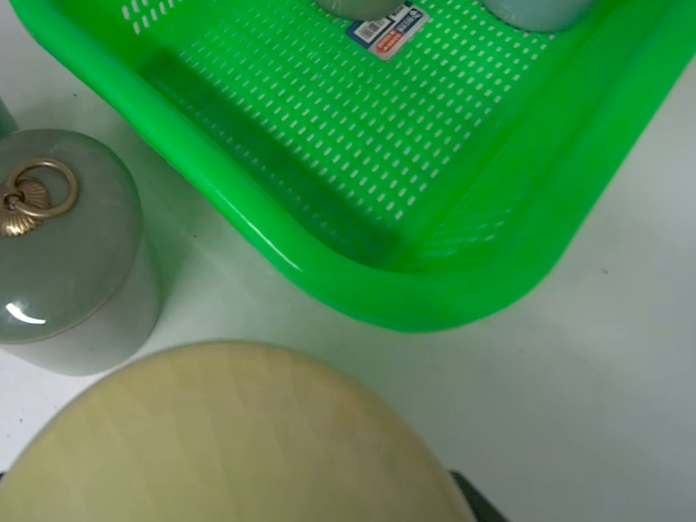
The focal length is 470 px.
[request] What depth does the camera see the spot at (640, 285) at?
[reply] 30.9 centimeters.
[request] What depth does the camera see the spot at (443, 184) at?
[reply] 29.5 centimeters.
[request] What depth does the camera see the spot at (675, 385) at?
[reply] 29.2 centimeters.
